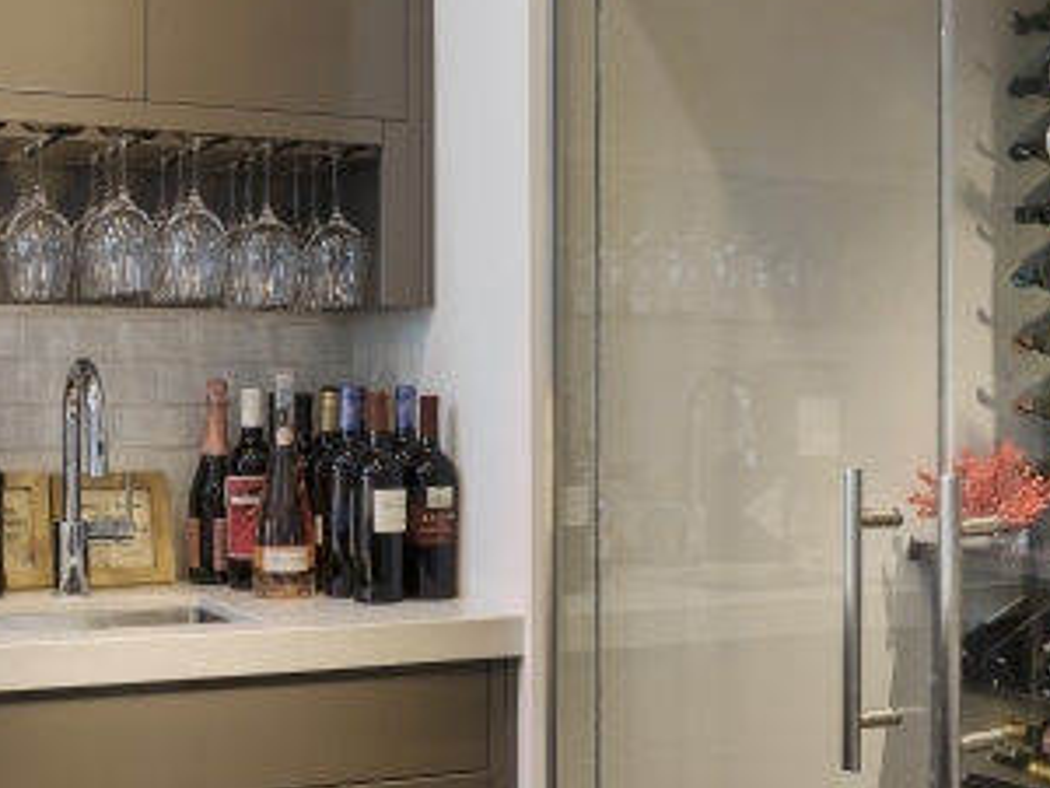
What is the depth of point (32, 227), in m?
2.982
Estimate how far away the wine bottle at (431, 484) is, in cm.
309.2
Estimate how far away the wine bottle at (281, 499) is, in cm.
318.4
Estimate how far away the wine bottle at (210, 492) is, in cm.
328.7
